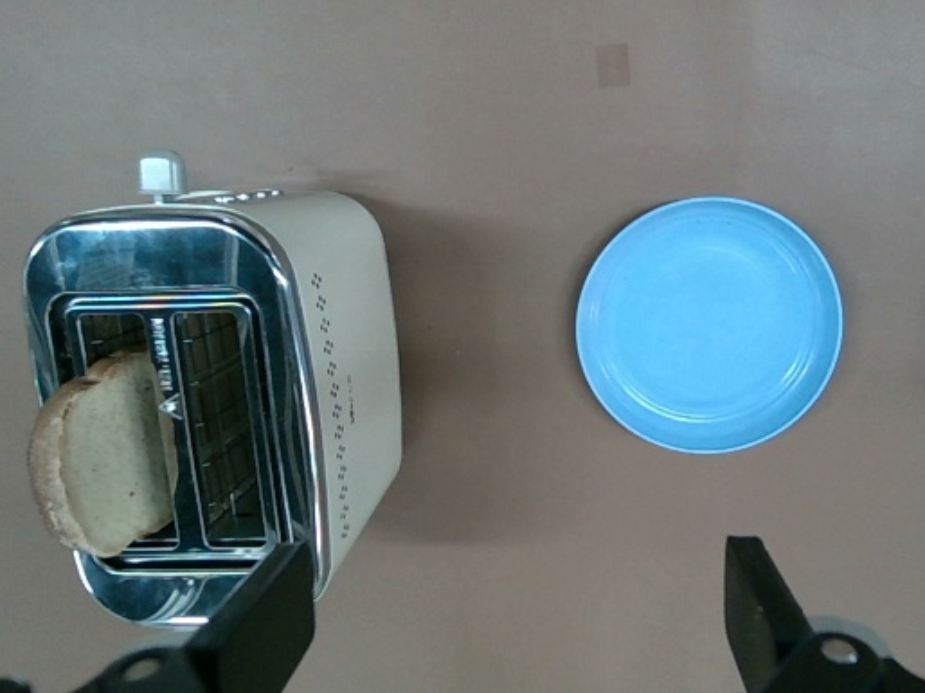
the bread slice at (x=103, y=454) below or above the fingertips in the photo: Above.
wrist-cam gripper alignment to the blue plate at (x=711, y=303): Right by 12.0 cm and up by 2.1 cm.
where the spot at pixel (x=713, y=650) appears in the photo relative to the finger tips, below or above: Below.
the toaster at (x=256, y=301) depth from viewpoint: 36.7 cm.
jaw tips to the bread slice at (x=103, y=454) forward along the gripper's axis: 20.1 cm.
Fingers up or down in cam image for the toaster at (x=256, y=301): Up.
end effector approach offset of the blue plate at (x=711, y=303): 37.3 cm.
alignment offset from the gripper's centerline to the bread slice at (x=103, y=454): Left by 23.7 cm and down by 4.2 cm.
